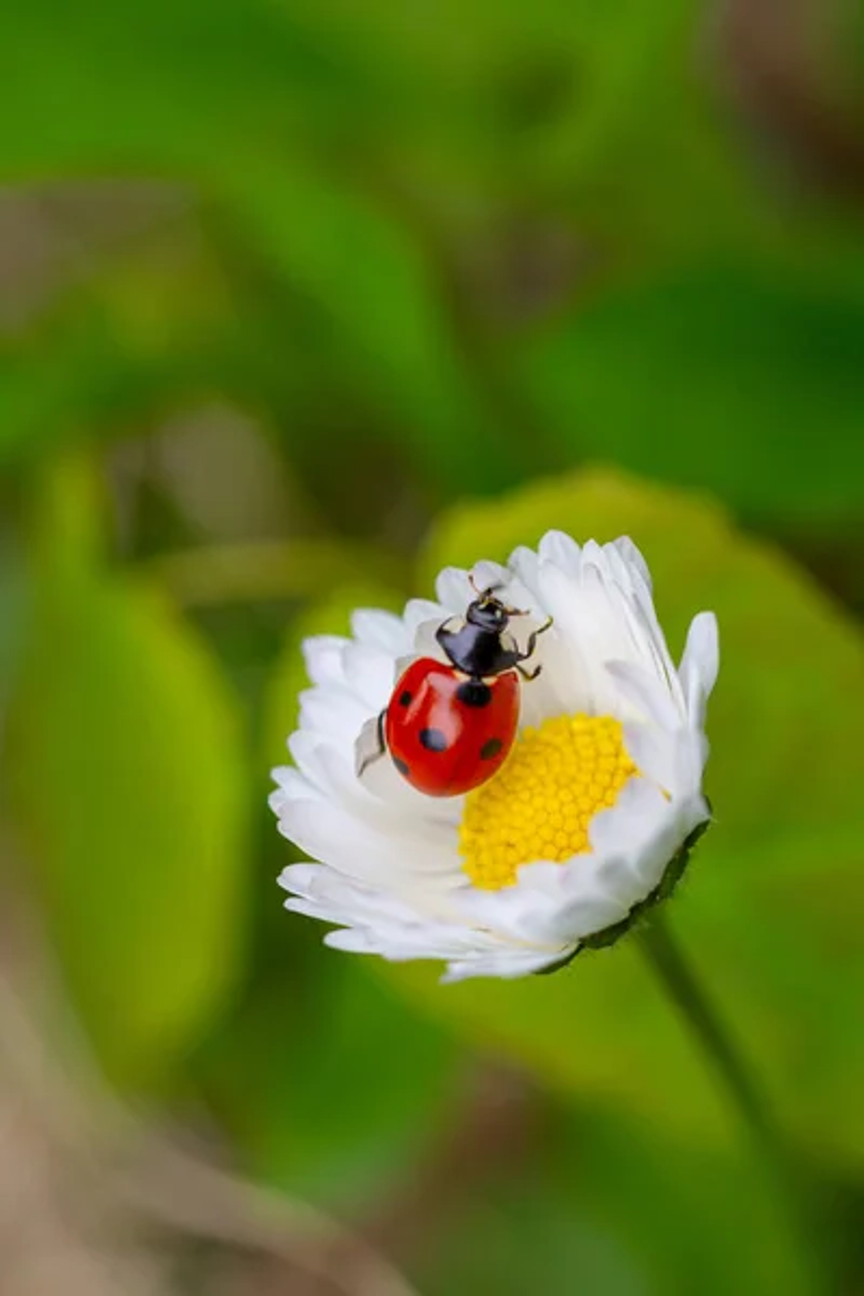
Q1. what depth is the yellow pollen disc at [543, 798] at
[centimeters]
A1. ~8.3 cm

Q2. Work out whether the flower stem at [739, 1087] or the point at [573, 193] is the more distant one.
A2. the point at [573, 193]

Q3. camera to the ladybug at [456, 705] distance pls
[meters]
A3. ~0.081 m

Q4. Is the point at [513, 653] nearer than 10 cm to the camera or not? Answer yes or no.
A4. yes

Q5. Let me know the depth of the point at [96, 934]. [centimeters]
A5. ~13.2 cm

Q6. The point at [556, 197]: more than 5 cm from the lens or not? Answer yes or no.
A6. yes

